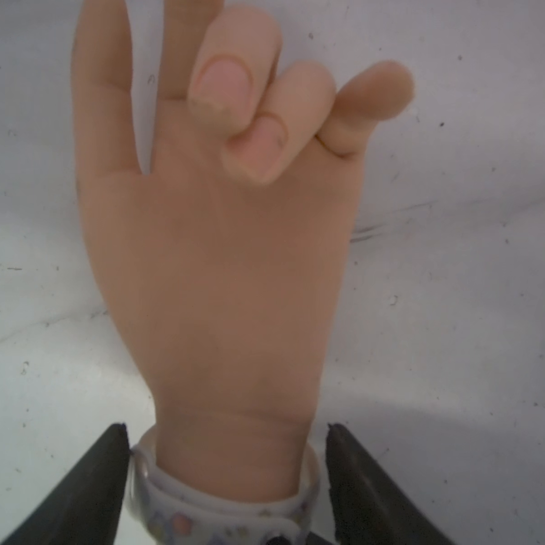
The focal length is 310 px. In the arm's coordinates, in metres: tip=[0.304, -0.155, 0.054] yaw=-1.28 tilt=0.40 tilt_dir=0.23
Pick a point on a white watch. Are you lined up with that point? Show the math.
White watch: at (216, 516)
Spot straight below the gripper: (230, 441)
Gap right in the picture ≈ -0.004 m
Gap up in the picture ≈ -0.011 m
Picture right, in the arm's axes = (cos(yaw), sin(yaw)) = (cos(-1.28), sin(-1.28)) = (0.287, -0.958)
Picture up, in the arm's axes = (-sin(yaw), cos(yaw)) = (0.958, 0.287)
Move = gap right * picture right + gap up * picture up = -0.004 * (0.287, -0.958) + (-0.011) * (0.958, 0.287) = (-0.012, 0.001) m
New position = tip + move = (0.304, -0.155) + (-0.012, 0.001) = (0.292, -0.154) m
Length of the move = sqrt((-0.012)^2 + 0.001^2) = 0.012 m
Lined up (within 0.02 m)? 0.012 < 0.02, so yes
